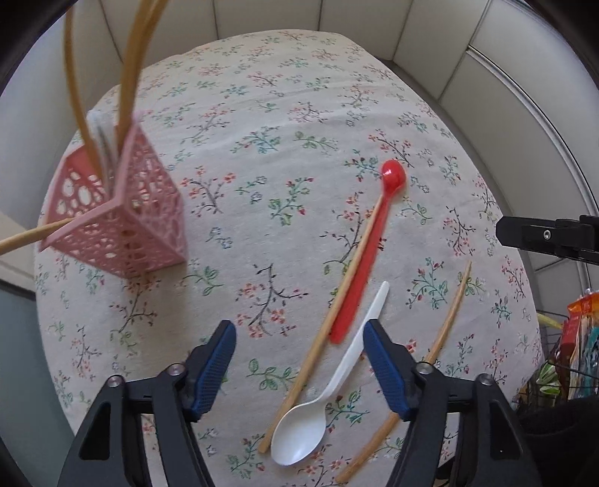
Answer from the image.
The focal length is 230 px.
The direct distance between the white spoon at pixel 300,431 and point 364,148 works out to 0.269 m.
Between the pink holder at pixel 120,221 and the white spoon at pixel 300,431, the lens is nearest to the pink holder.
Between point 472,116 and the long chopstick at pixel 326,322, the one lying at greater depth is point 472,116.
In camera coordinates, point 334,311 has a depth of 0.168 m.
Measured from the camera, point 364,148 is 0.220 m away.
